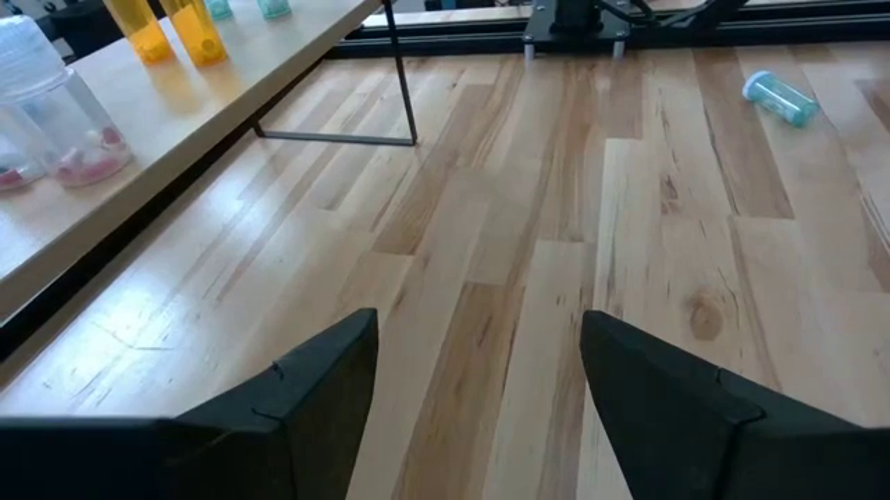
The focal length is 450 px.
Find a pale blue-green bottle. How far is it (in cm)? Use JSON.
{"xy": [768, 90], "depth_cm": 40.8}
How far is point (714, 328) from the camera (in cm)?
26.6
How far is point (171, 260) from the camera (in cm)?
38.6
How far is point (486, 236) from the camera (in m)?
0.351
